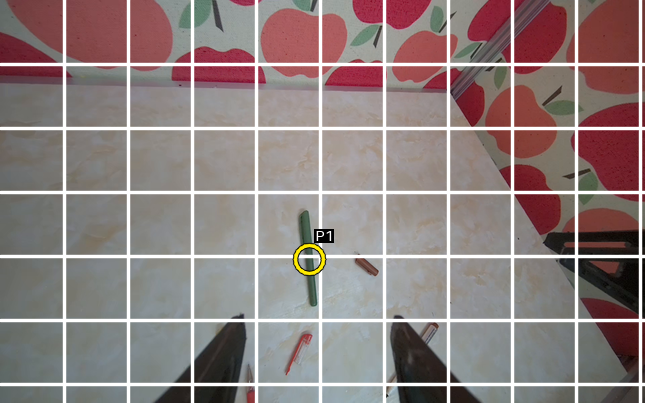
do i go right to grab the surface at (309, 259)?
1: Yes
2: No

2

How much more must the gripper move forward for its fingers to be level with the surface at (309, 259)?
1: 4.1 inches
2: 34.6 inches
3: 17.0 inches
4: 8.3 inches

4

